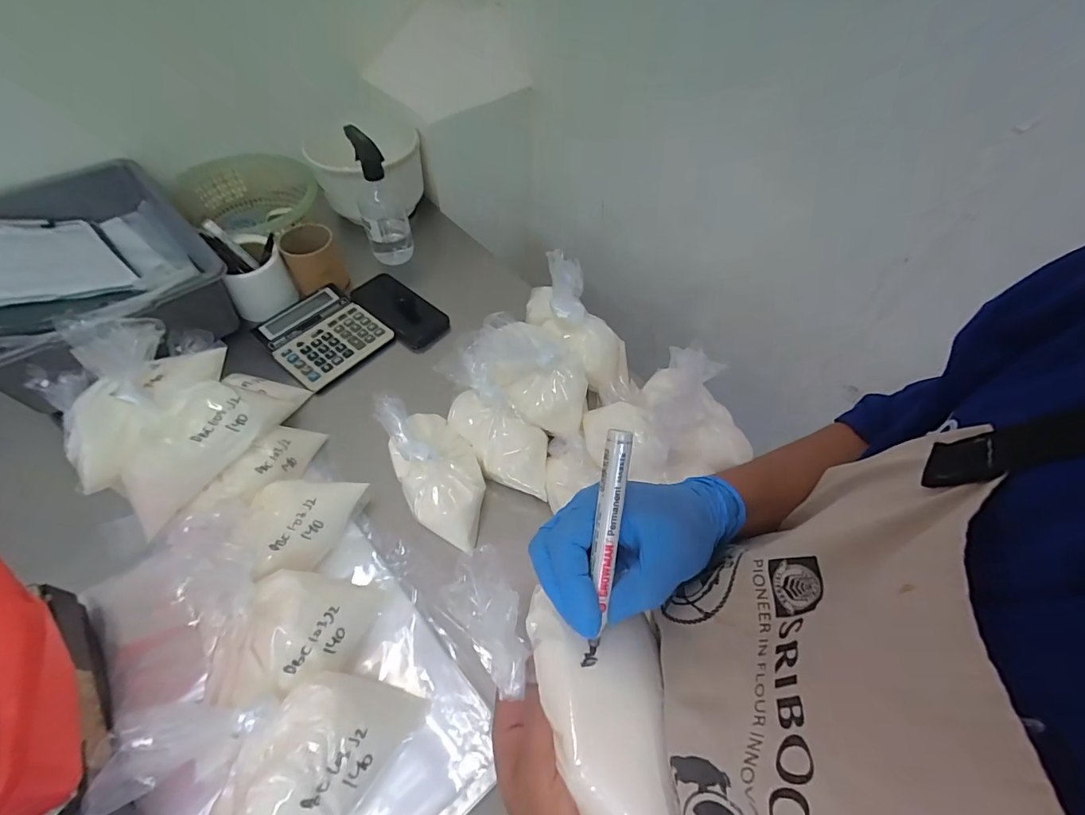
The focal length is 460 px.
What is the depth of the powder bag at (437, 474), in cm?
55.2
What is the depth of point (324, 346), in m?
0.704
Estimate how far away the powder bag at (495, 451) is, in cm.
57.0
